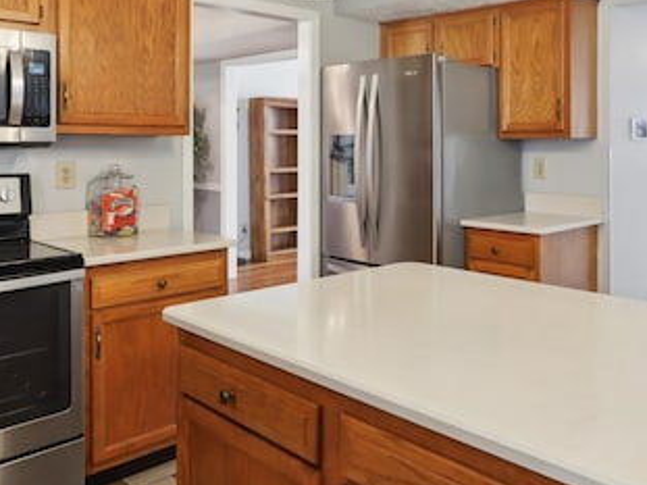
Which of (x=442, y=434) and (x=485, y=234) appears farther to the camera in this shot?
(x=485, y=234)

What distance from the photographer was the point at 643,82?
3.75 meters

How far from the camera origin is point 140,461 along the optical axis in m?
2.91

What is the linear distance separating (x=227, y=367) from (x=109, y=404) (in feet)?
4.48

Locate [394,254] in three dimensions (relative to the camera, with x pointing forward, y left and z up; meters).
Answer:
(3.61, -0.39, -0.06)

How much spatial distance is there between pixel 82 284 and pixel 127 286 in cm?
19

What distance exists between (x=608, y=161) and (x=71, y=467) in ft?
9.41

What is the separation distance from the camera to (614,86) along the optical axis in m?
3.49

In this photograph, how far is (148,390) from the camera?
283 centimetres

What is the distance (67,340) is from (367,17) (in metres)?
2.64

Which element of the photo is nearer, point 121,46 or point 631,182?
point 121,46

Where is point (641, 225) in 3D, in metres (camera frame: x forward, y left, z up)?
(3.85, -1.94, 0.10)

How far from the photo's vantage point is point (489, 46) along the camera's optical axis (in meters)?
3.63

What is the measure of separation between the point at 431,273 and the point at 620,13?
241 centimetres

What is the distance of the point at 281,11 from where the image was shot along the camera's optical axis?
378cm

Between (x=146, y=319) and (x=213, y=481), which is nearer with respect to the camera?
(x=213, y=481)

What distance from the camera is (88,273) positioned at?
2611 millimetres

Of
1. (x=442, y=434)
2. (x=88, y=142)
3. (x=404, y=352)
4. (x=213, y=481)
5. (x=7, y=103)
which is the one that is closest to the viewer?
(x=442, y=434)

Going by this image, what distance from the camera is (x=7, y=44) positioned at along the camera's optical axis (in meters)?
2.60

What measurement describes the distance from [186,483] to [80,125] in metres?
1.68

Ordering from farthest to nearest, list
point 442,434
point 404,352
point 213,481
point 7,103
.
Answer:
point 7,103, point 213,481, point 404,352, point 442,434

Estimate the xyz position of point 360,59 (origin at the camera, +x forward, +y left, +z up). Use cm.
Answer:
(426, -25, 120)

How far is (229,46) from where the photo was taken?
20.7 ft
